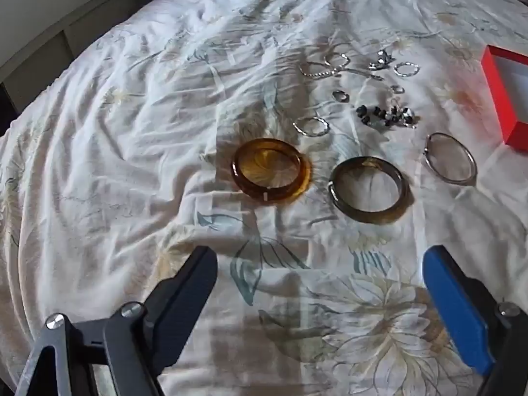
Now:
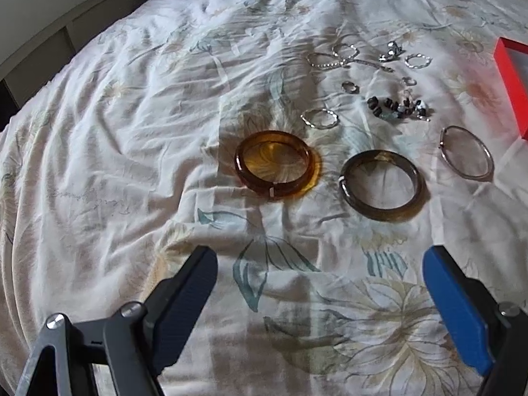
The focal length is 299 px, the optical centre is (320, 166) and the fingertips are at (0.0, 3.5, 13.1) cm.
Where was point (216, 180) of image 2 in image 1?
[214, 185]
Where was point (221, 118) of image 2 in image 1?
[218, 126]
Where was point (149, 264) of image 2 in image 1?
[152, 263]
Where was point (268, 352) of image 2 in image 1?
[262, 341]
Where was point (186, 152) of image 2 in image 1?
[185, 158]
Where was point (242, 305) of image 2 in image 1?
[239, 299]
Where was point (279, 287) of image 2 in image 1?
[272, 283]
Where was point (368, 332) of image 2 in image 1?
[353, 324]
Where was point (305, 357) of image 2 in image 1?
[296, 347]
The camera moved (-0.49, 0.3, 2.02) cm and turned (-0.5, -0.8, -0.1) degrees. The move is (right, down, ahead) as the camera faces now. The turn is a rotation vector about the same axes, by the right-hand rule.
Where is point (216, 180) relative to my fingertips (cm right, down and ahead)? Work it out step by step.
Same point in image 1: (214, 185)
Lens distortion: small
Corrected for the turn = (214, 185) rotated by (0.5, 0.8, 0.1) degrees = (219, 182)
Disparity in x = 219 - 216 = 3 px, too small to triangulate
Estimated depth ≈ 24.6 cm
Right of the camera ≈ -9.0 cm
Down from the camera ≈ 1.1 cm
From the fingertips = (right, down, depth) - fingertips = (-9.0, 1.1, 24.6) - (0.0, 3.5, 13.1) = (-9.0, -2.4, 11.5) cm
Is that point where the fingertips would close? no
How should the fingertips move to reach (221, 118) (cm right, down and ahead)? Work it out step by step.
Same point in image 1: (218, 126)
Lens distortion: small
Corrected for the turn = (218, 126) rotated by (0.5, 0.8, 0.1) degrees = (223, 123)
Disparity in y = 123 - 118 = 5 px, too small to triangulate
Estimated depth ≈ 30.3 cm
Right of the camera ≈ -10.6 cm
Down from the camera ≈ -5.2 cm
From the fingertips = (right, down, depth) - fingertips = (-10.6, -5.2, 30.3) - (0.0, 3.5, 13.1) = (-10.6, -8.7, 17.2) cm
Is that point where the fingertips would close? no
